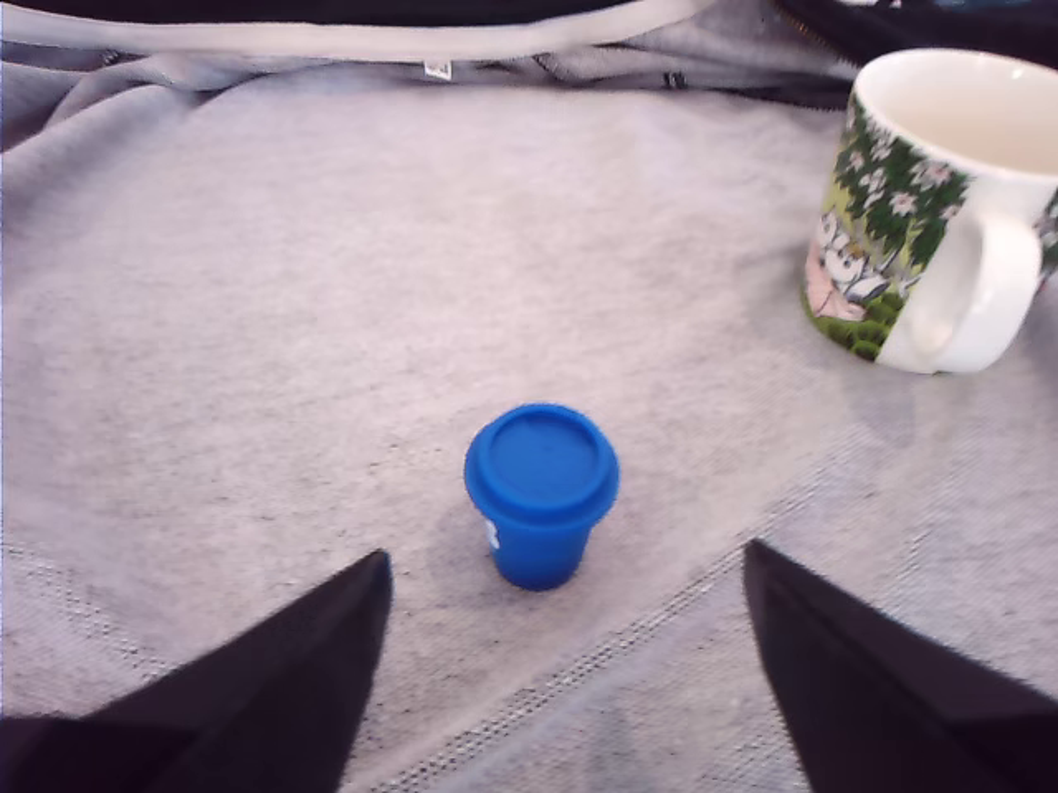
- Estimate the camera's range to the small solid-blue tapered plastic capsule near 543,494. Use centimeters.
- The camera is 16.5 cm from the small solid-blue tapered plastic capsule near 543,494.
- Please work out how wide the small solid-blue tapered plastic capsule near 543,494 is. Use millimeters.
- Just about 32 mm.
